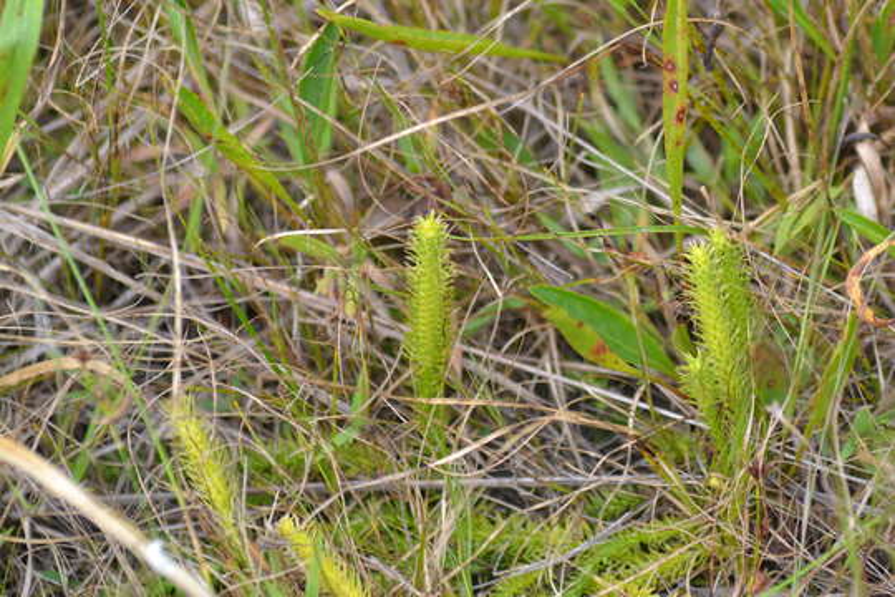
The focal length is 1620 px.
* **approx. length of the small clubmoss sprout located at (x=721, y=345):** 0.06 meters
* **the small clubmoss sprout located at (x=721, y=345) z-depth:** 0.40 meters
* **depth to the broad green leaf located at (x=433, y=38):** 0.46 meters
